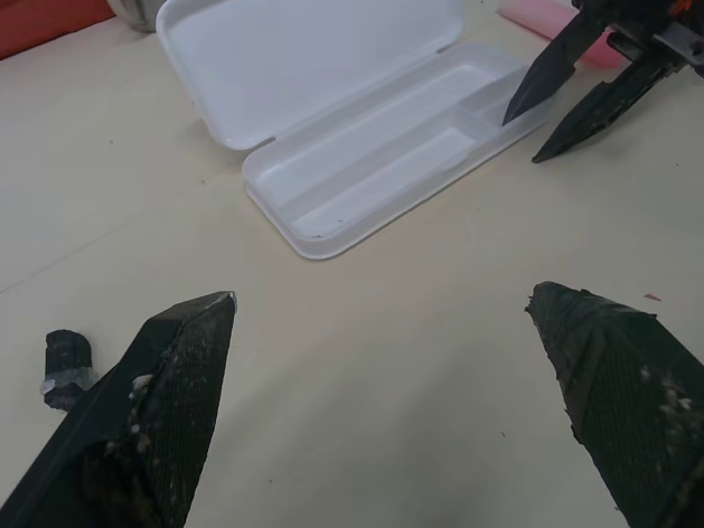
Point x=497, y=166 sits 10.2 inches from the camera.
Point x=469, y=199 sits 9.7 inches from the camera.
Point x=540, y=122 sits 11.0 inches from the camera.
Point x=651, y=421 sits 2.5 inches from the camera.
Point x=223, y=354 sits 3.7 inches from the camera.
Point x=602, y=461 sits 3.0 inches from the camera.
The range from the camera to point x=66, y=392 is 7.3 inches.
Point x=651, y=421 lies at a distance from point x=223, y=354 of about 3.1 inches.
